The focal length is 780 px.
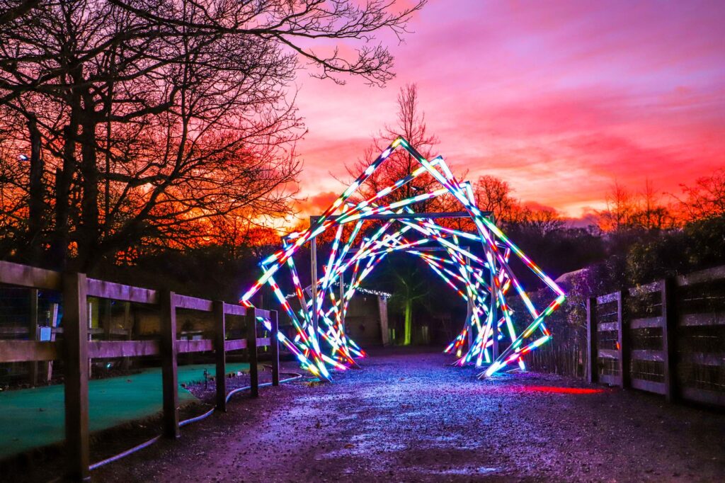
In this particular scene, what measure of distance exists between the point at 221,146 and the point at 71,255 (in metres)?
5.77

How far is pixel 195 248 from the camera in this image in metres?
12.3

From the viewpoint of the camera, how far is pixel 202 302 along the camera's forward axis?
27.9 ft

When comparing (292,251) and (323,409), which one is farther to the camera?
(292,251)

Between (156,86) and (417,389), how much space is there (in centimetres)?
589

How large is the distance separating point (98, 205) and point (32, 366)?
9.06 feet

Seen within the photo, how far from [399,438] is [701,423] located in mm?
2681

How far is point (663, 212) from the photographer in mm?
41344

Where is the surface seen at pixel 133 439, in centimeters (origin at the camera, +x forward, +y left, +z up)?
(684, 200, -173)

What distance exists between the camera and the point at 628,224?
4222cm

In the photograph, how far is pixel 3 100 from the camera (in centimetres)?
797

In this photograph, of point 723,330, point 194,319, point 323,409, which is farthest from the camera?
point 194,319

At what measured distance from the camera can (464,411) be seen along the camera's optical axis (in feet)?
28.9

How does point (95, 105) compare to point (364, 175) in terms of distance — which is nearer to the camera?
point (95, 105)

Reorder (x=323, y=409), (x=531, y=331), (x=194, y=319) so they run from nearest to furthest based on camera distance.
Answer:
(x=323, y=409) < (x=531, y=331) < (x=194, y=319)

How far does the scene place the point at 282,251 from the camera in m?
14.9

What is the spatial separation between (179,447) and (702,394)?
198 inches

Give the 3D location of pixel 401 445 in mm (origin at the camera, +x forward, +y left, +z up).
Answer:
(6434, -317, -1677)

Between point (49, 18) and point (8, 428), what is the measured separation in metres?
4.16

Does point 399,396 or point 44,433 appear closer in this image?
point 44,433

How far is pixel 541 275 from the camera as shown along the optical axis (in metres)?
14.4

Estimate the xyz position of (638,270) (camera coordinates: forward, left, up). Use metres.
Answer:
(10.75, -3.78, -0.40)

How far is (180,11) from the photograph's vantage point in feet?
28.5
